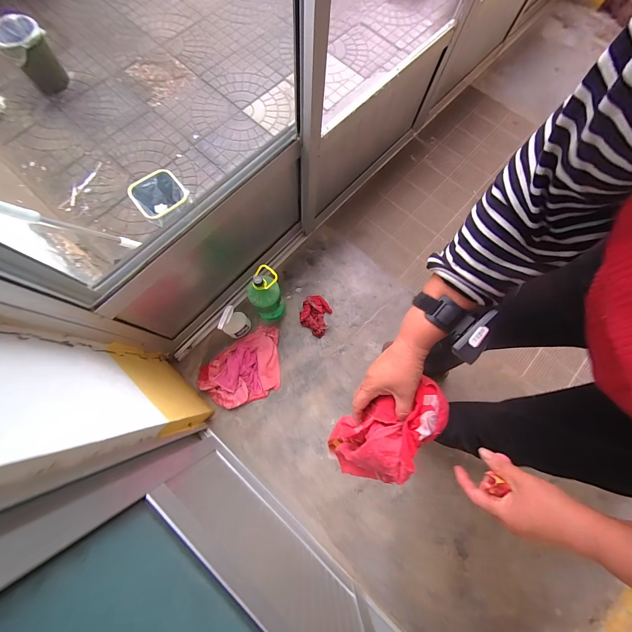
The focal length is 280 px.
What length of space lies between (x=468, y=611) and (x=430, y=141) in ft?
6.667

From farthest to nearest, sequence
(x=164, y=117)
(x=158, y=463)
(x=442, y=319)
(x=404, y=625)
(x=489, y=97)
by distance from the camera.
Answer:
(x=164, y=117) > (x=489, y=97) > (x=404, y=625) > (x=158, y=463) > (x=442, y=319)

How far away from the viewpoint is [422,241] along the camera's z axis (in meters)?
1.319

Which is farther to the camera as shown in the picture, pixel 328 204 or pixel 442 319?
pixel 328 204

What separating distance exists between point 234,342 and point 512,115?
192.8cm

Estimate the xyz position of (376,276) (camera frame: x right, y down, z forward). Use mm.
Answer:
(272, -180, 1278)

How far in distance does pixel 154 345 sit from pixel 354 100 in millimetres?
2356

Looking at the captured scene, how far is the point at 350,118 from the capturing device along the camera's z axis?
88.7 cm

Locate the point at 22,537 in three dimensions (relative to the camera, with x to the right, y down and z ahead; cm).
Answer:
(-33.2, 25.0, 32.0)

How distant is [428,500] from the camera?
3.291 feet

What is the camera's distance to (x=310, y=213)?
1227 millimetres

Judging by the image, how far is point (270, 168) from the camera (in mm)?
818

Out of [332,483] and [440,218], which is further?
[440,218]

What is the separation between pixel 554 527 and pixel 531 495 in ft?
0.096

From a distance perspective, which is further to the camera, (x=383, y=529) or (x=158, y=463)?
(x=383, y=529)

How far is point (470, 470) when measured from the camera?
99.3cm

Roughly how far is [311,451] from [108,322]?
2.539 ft

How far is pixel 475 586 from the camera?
36.88 inches

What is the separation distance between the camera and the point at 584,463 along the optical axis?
0.485 m

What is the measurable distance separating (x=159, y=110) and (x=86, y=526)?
2675 mm

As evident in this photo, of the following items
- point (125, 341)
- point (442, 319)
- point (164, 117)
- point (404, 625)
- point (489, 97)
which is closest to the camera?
point (442, 319)

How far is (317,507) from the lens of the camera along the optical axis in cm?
99.5

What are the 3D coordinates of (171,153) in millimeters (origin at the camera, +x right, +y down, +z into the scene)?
(-1013, -1134, 1977)
